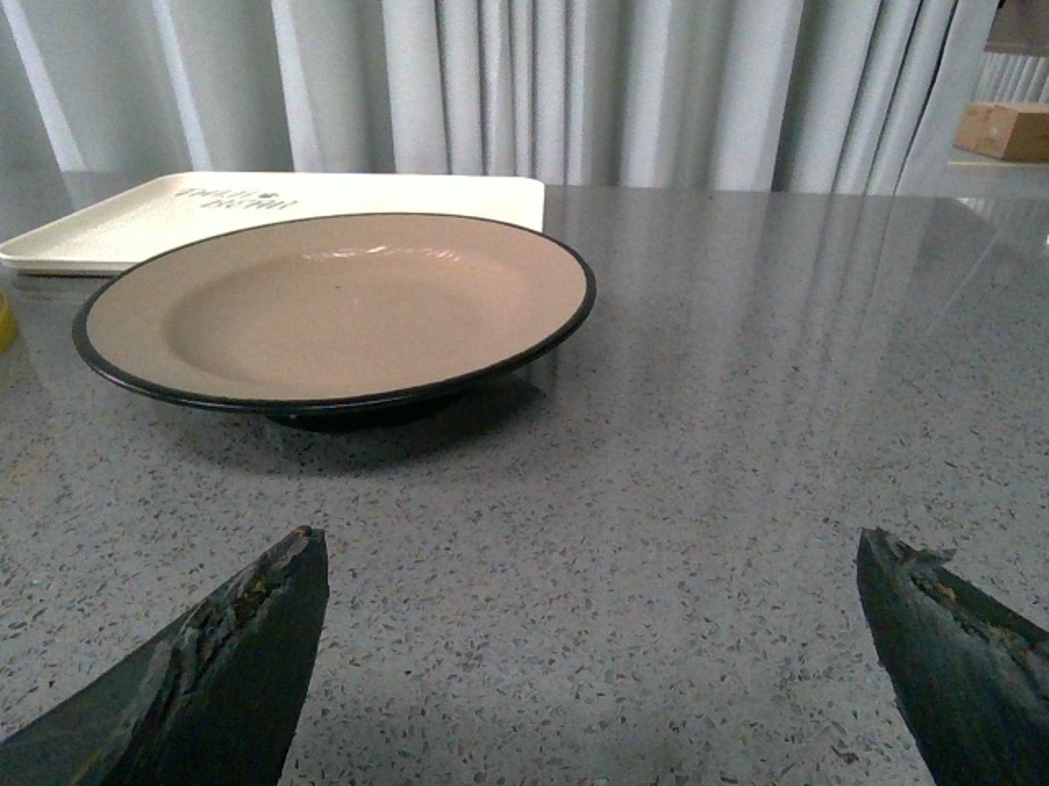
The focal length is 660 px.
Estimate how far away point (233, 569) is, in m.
0.208
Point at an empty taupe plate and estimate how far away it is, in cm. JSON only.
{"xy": [336, 313], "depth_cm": 34.5}
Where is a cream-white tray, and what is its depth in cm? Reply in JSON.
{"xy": [199, 212], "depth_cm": 57.5}
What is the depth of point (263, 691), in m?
0.080
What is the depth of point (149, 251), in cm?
48.0
